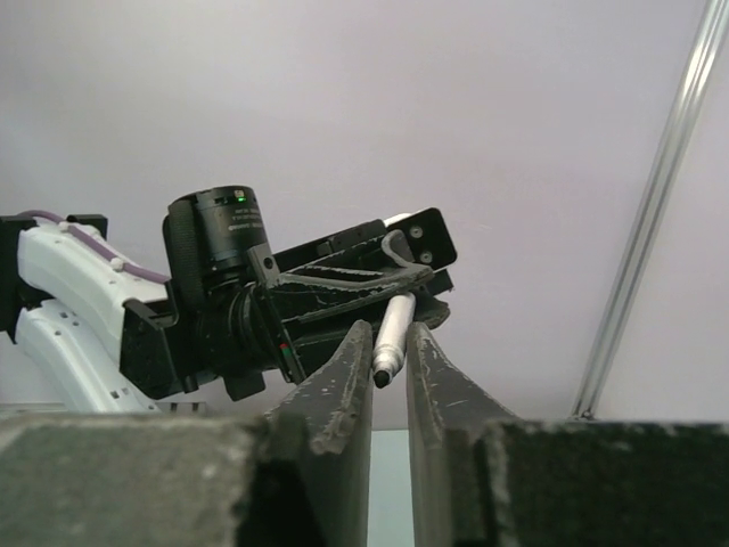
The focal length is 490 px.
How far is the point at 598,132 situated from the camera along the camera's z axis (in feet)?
2.592

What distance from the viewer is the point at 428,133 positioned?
717 mm

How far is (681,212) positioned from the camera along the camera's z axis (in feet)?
2.656

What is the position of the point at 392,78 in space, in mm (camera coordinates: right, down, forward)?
(39, -271, 677)

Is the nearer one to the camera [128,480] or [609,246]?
[128,480]

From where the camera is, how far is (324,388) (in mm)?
95

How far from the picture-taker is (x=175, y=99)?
61.9cm

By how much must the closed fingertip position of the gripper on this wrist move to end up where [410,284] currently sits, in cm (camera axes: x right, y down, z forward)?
(0.9, -1.4, 2.9)

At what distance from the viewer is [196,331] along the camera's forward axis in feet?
1.073

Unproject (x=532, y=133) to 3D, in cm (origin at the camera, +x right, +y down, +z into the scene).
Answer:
(26.6, -22.1, 76.0)

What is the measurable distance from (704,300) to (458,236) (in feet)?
1.361

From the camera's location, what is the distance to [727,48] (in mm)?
747

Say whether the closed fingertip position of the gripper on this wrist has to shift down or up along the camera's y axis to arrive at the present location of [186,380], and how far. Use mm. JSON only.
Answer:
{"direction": "down", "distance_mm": 53}

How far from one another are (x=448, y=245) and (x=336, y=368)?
0.770ft

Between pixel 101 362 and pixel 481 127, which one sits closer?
pixel 101 362

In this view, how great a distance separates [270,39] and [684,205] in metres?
0.714

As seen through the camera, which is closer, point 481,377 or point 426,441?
point 426,441

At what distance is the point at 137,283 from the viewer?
396 millimetres

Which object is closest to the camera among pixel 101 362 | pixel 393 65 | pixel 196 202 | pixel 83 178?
pixel 196 202

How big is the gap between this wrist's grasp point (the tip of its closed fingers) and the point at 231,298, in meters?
0.182

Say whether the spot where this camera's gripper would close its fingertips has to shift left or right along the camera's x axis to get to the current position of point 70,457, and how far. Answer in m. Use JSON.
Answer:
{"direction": "left", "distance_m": 0.028}

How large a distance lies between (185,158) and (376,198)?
266 millimetres

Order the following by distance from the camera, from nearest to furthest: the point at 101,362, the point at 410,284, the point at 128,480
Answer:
the point at 128,480 → the point at 410,284 → the point at 101,362

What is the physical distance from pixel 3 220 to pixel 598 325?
0.923 meters

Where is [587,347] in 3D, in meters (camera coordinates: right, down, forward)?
(0.437, 0.144, 0.937)

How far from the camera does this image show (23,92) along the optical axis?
1.893 feet

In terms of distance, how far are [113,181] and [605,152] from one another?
749 millimetres
